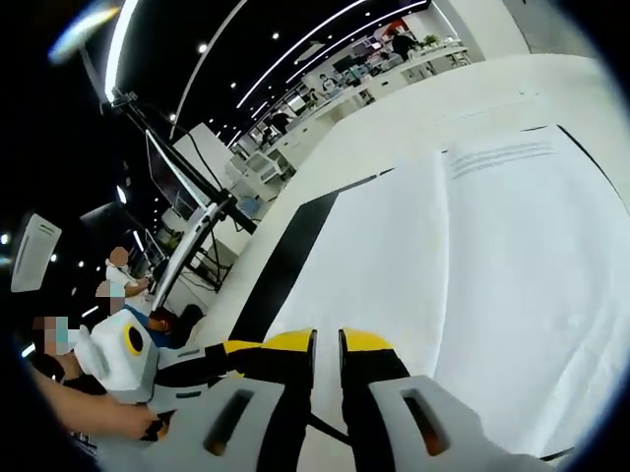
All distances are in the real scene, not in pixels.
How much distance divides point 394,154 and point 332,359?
1.023ft

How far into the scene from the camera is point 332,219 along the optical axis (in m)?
0.300

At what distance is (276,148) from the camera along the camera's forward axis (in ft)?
9.181

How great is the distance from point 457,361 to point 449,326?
23mm

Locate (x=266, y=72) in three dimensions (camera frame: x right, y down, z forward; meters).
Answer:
(-1.426, -4.203, 3.779)

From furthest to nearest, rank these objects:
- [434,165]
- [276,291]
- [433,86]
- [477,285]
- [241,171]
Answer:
1. [241,171]
2. [433,86]
3. [276,291]
4. [434,165]
5. [477,285]

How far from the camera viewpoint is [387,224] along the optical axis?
0.209 meters

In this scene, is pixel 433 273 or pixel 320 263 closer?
pixel 433 273

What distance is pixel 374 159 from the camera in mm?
349

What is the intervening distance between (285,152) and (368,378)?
115.12 inches

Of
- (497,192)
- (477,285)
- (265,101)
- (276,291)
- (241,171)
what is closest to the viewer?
(477,285)

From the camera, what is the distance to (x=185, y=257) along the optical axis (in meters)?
0.360

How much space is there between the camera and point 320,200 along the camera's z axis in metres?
0.382

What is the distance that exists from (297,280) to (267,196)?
130.48 inches

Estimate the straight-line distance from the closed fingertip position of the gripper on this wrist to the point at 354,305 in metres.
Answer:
0.049

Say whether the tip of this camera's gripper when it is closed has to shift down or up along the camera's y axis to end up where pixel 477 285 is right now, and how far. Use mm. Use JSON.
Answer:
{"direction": "up", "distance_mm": 33}

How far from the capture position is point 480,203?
5.33 inches

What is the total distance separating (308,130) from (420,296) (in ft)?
8.417

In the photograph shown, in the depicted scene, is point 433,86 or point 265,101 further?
point 265,101

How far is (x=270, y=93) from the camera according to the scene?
4439 millimetres

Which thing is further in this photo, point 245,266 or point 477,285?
point 245,266

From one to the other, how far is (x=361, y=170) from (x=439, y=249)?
25.0cm

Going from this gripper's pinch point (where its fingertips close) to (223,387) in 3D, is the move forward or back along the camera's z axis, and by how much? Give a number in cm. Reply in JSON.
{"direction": "back", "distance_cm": 7.7}

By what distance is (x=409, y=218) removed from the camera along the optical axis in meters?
0.188

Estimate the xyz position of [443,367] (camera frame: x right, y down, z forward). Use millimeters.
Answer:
(68, 72, 87)

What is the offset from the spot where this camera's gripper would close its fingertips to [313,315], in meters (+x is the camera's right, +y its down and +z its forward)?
(-0.014, 0.012, 0.070)

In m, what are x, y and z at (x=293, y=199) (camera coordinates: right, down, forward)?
(-0.072, -0.100, 0.496)
